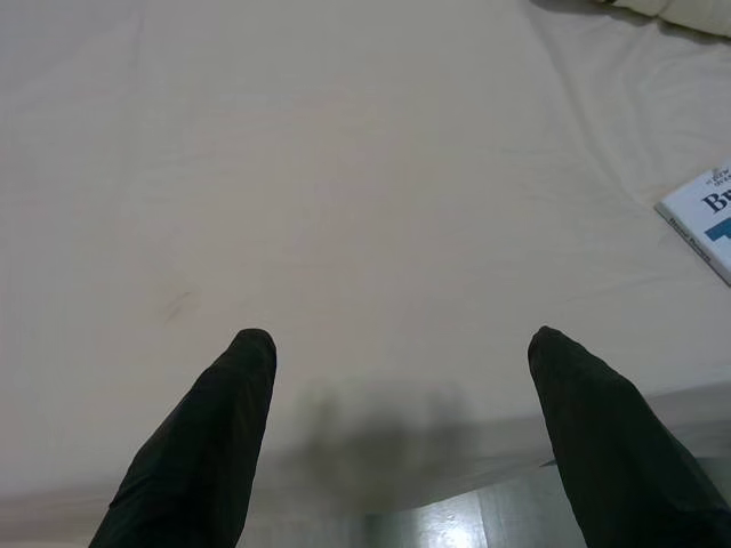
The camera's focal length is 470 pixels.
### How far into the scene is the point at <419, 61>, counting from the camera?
16.7 in

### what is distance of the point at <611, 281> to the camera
12.2 in

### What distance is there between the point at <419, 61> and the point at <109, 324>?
13.6 in

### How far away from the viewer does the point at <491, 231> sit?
13.3 in

